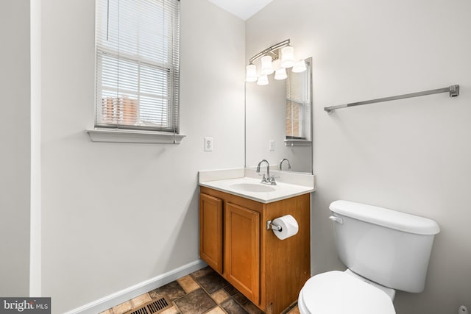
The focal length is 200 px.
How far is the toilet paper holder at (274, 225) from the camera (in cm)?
126.0
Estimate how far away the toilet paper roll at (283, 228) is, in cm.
123.6
